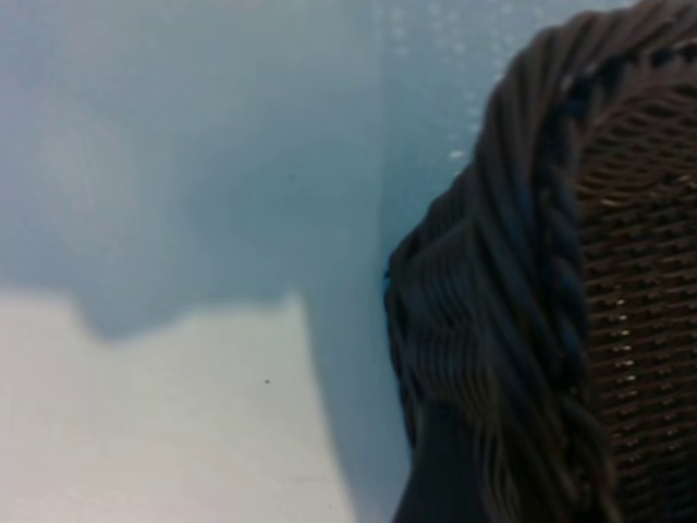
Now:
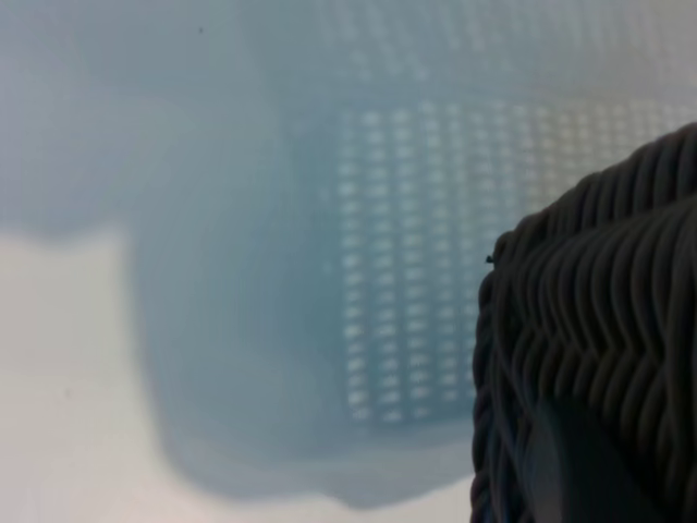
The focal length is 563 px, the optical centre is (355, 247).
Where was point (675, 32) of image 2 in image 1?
out of view
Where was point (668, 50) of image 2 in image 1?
out of view
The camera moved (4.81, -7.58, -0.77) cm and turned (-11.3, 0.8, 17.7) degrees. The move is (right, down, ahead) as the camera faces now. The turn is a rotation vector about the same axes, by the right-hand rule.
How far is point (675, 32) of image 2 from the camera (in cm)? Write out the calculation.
Same point in image 1: out of view, so can't triangulate
Depth by eye ≈ 21.6 cm
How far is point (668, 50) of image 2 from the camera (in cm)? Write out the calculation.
Same point in image 1: out of view, so can't triangulate
Depth by eye ≈ 21.4 cm
